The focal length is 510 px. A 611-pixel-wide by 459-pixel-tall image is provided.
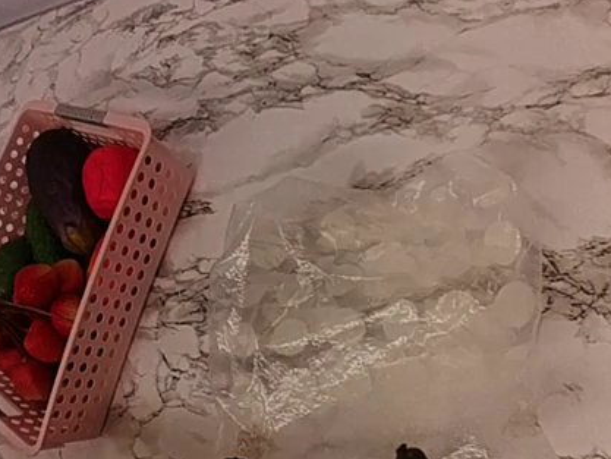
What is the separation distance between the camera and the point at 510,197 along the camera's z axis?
14.00 inches

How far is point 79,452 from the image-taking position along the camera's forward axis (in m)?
0.422

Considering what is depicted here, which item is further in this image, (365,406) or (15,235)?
(15,235)

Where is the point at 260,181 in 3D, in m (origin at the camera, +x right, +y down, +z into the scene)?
(-0.039, -0.042, 0.435)

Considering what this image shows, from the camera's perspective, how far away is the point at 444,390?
334 mm

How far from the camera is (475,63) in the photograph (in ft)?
1.298

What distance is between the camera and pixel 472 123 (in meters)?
0.383

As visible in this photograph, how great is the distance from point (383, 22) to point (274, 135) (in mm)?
147

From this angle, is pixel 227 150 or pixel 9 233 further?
pixel 9 233

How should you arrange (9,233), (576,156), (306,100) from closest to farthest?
(576,156) < (306,100) < (9,233)

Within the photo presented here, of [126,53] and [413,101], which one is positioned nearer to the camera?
[413,101]

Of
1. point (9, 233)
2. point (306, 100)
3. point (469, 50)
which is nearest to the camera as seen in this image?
point (469, 50)

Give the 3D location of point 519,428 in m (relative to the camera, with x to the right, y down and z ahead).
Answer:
(0.146, 0.137, 0.308)

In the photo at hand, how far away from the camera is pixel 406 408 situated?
339mm

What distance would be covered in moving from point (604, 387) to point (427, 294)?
147 millimetres

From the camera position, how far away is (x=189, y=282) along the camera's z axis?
431mm

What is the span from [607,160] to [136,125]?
372 millimetres

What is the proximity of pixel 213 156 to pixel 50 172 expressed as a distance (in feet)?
0.535

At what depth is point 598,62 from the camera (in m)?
0.357

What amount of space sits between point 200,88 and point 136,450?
353 millimetres

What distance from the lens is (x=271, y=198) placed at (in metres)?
0.426

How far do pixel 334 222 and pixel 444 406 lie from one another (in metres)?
0.165

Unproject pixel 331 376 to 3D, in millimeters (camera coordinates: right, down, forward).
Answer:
(19, 109, 365)
